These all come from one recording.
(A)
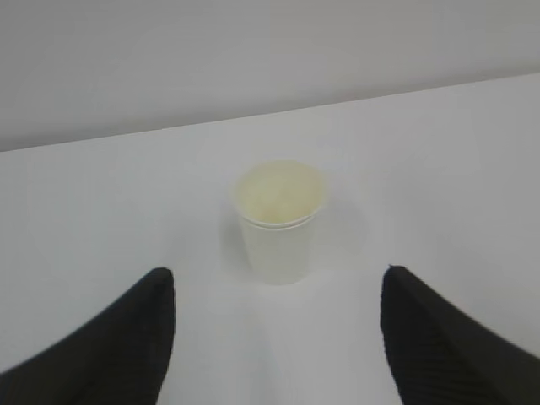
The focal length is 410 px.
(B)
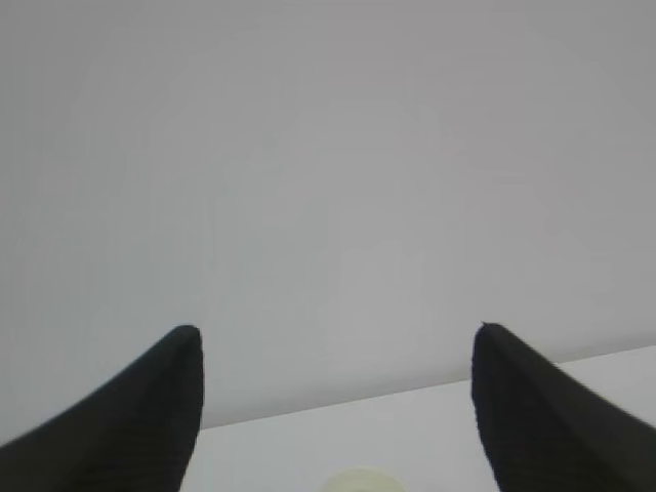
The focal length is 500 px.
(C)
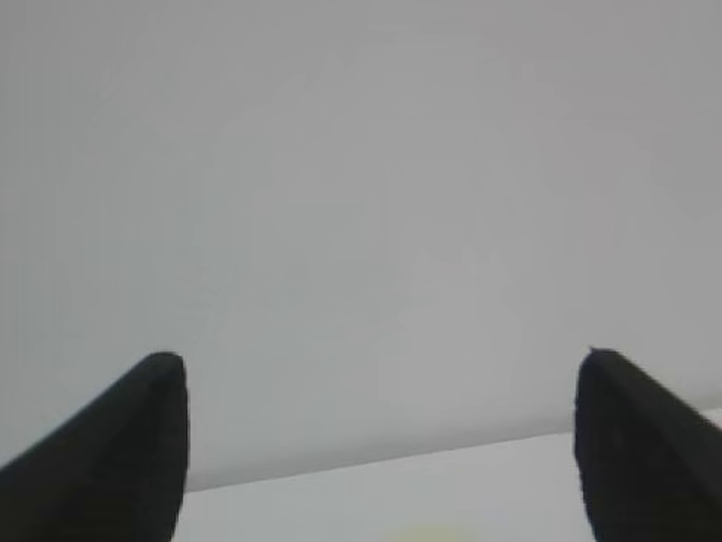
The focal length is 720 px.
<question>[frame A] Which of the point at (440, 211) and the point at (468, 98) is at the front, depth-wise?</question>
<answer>The point at (440, 211)</answer>
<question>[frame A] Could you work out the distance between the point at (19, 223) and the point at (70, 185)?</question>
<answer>6.2 centimeters</answer>
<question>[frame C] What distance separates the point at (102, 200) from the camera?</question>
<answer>54.7 centimeters</answer>
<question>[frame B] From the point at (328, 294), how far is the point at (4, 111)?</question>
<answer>31.9 centimeters</answer>
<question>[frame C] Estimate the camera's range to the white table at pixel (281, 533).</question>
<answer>58.6 centimeters</answer>
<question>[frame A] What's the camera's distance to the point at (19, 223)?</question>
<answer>41.0 centimeters</answer>
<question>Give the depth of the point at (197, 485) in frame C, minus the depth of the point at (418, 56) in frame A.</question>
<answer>11.0 centimeters</answer>
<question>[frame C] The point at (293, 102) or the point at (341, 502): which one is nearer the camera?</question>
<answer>The point at (293, 102)</answer>
